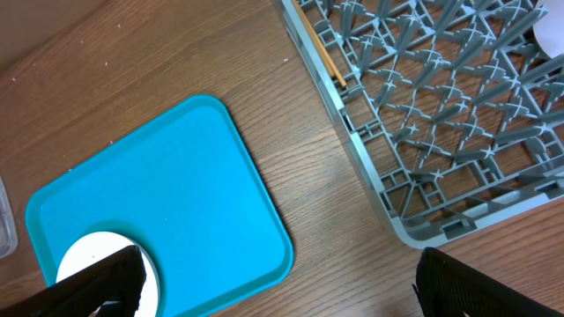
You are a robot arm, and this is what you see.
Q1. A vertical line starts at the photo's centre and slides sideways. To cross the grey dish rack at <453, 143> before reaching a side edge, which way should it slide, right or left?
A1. right

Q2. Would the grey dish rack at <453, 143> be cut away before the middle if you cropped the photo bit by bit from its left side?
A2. no

